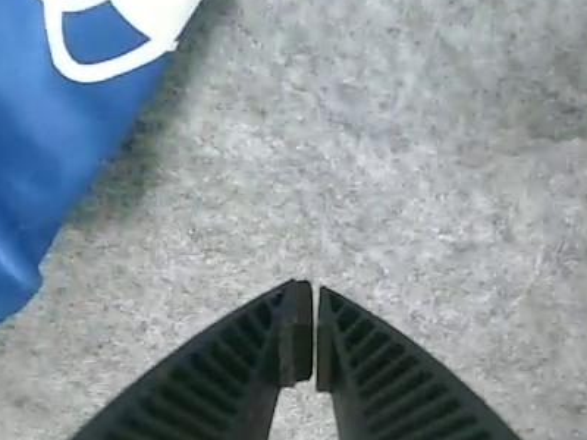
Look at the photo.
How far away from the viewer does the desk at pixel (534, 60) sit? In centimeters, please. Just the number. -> 16.1
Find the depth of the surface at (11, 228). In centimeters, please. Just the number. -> 14.8
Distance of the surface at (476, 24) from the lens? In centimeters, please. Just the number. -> 15.9
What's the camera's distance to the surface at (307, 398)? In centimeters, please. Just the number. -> 21.6
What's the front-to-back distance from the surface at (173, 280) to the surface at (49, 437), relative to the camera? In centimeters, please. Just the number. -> 3.2
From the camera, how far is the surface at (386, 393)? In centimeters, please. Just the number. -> 10.0
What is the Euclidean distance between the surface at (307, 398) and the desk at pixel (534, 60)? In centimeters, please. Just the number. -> 12.5
